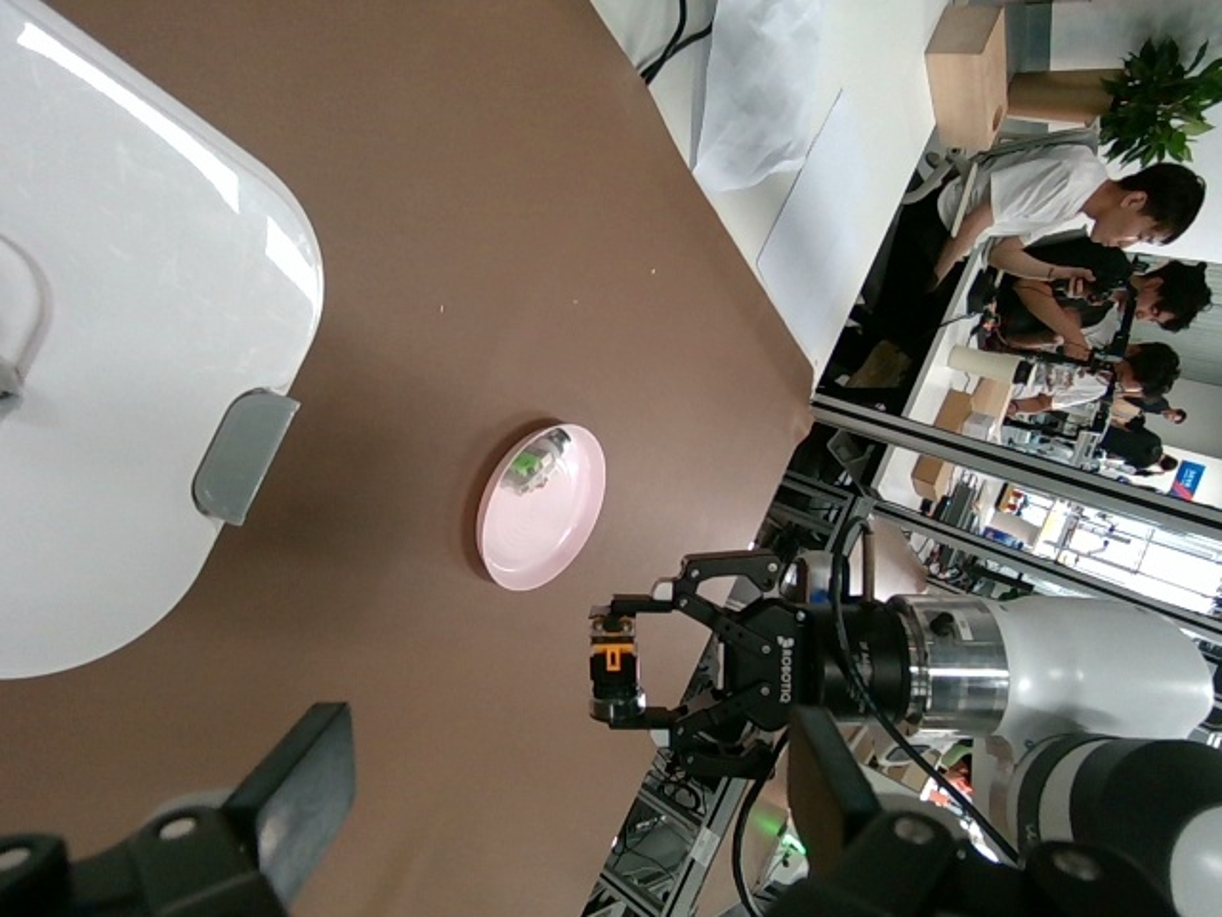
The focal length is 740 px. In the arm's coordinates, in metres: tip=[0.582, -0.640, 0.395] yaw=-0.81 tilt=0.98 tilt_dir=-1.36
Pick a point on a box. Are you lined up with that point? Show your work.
Box: pixel (117, 381)
Where the gripper would land, going straight down: (113, 438)
Gap right in the image ≈ 0.009 m
Gap up in the image ≈ 0.021 m
Image right, in the arm's axes = (cos(yaw), sin(yaw)) = (cos(-0.81), sin(-0.81)) = (0.689, -0.724)
Image up, in the arm's axes = (-sin(yaw), cos(yaw)) = (0.724, 0.689)
Move = gap right * image right + gap up * image up = 0.009 * (0.689, -0.724) + 0.021 * (0.724, 0.689) = (0.021, 0.008) m
Goal = tip + move = (0.582, -0.640) + (0.021, 0.008) = (0.603, -0.632) m
Distance to move = sqrt(0.021^2 + 0.008^2) = 0.022 m
Lined up (within 0.02 m)? 0.022 >= 0.02, so no
